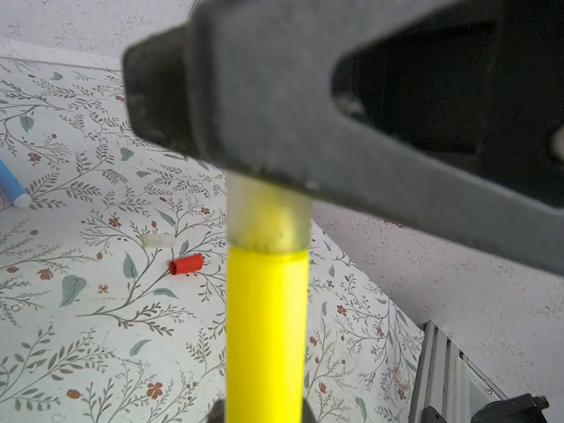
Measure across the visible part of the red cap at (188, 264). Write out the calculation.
Real size: about 4.0 cm
Edges: (168, 270), (203, 260)
Size in pixels = sqrt((203 - 168)^2 + (270 - 260)^2) = 36 px
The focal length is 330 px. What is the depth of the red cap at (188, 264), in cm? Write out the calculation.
Depth = focal length * real size / size in pixels = 330 * 4.0 / 36 = 36.7 cm
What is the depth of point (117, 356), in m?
0.292
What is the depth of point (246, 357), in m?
0.062
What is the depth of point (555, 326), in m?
0.546
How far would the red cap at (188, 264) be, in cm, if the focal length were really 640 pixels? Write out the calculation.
Depth = focal length * real size / size in pixels = 640 * 4.0 / 36 = 71.1 cm
